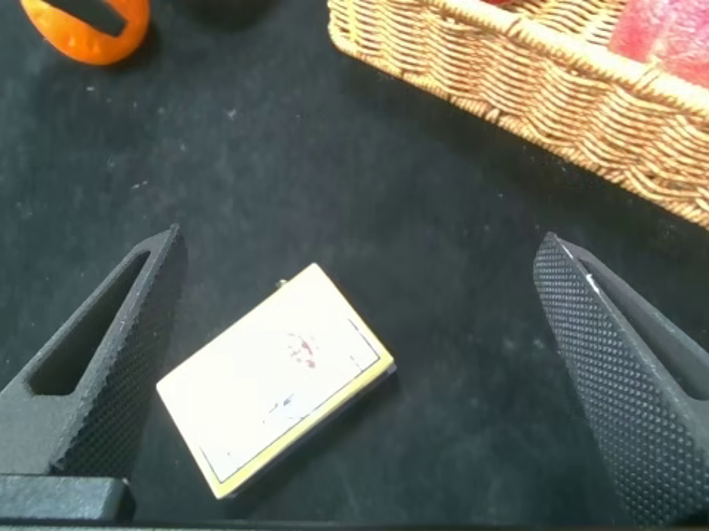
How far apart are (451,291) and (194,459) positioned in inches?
5.84

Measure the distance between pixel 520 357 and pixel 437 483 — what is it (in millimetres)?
66

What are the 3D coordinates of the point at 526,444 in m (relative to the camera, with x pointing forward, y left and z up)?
(0.206, -0.072, -0.076)

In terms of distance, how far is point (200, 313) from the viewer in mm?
252

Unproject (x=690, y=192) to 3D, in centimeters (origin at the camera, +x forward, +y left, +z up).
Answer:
(21.9, -14.7, 3.2)

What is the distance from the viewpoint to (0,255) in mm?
288

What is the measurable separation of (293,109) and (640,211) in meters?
0.196

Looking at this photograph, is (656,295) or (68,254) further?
(68,254)

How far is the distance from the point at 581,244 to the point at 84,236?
0.909 ft

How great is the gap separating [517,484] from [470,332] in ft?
0.218

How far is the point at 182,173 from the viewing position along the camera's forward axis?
28.9cm

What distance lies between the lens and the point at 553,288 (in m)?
0.122

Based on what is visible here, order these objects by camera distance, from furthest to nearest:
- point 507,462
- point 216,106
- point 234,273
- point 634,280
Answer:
1. point 216,106
2. point 234,273
3. point 634,280
4. point 507,462

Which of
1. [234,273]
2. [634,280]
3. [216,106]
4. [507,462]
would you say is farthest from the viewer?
[216,106]

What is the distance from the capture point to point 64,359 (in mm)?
83

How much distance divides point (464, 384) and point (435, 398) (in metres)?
0.015

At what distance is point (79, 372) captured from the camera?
0.084 m

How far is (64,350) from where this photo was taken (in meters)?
0.084

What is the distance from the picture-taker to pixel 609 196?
24.2 centimetres

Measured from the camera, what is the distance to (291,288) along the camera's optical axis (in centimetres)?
23.3

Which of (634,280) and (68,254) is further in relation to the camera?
(68,254)

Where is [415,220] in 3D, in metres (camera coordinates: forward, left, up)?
(0.253, -0.032, 0.023)
